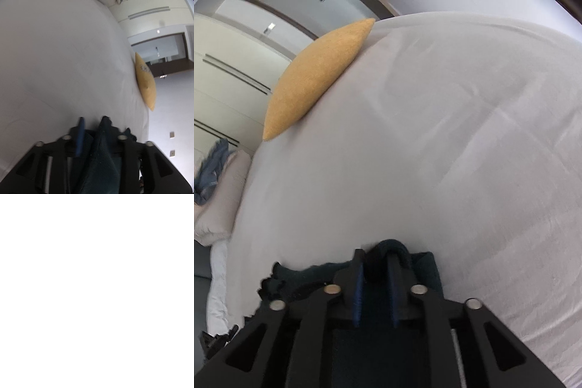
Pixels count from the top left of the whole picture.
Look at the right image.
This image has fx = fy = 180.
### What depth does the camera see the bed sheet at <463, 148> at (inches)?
5.2 in

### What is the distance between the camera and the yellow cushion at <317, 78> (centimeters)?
39.8 cm

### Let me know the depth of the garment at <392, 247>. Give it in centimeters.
11.2 cm

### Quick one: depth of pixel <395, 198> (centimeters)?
15.5 cm

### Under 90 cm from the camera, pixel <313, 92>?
Yes

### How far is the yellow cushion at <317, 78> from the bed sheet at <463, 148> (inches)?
17.9 in

